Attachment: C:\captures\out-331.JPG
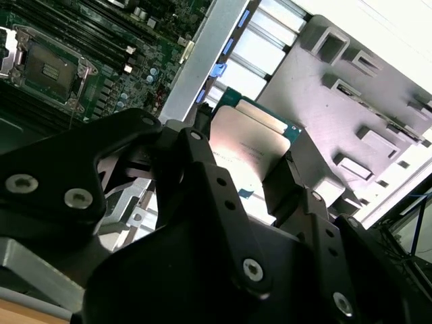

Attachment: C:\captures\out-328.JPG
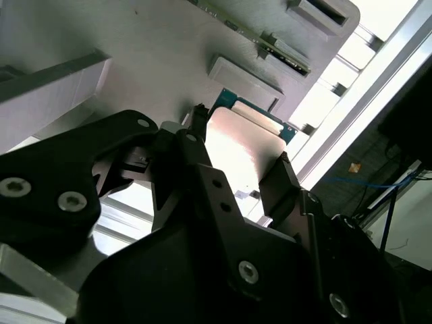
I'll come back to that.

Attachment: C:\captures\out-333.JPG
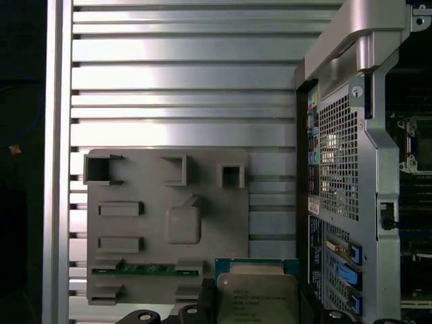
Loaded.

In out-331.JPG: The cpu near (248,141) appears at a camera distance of 0.142 m.
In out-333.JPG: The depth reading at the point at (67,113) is 0.368 m.
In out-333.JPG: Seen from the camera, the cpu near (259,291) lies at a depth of 0.121 m.
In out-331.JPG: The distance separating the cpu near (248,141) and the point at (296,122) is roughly 0.237 m.
